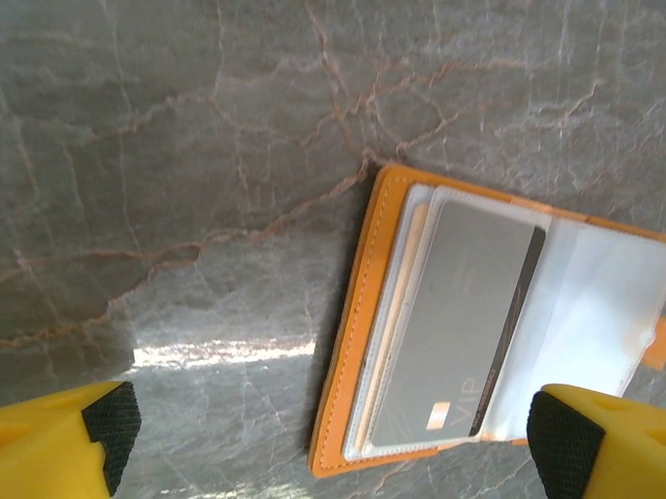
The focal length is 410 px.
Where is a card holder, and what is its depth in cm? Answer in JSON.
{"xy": [357, 436], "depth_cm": 13.6}
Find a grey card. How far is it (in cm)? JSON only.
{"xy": [480, 265], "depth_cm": 14.0}
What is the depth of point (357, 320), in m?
0.126
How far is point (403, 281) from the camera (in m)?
0.127
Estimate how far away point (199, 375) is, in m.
0.114
